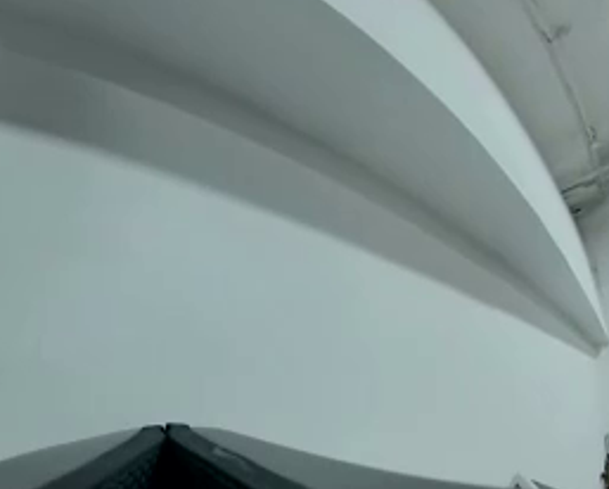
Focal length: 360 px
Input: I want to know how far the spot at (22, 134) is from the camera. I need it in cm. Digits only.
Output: 22.0
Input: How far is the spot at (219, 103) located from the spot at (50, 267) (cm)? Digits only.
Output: 28.5
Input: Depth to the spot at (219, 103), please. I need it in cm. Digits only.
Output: 40.8
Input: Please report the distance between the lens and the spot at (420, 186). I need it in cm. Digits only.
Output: 66.2
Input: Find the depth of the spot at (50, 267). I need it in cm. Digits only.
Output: 20.8
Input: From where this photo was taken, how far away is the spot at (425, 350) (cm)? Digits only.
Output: 55.7
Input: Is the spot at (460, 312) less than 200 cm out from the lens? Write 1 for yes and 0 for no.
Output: 1
